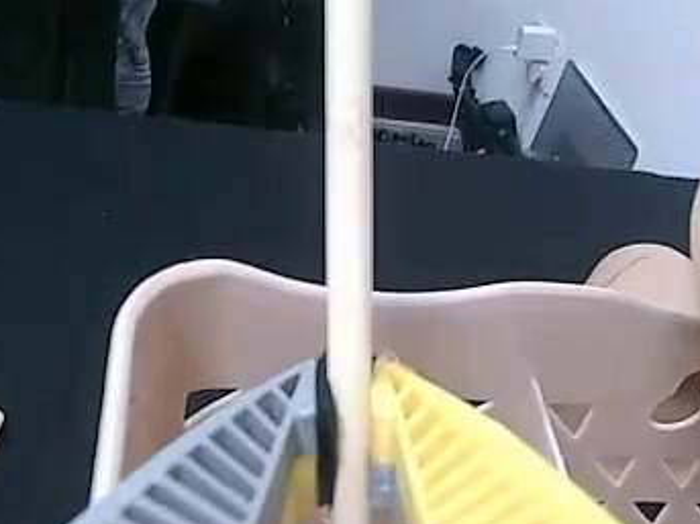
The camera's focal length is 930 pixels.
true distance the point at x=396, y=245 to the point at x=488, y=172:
8.9cm
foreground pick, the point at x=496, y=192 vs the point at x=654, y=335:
The point at x=654, y=335
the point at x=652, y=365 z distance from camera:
21.1cm
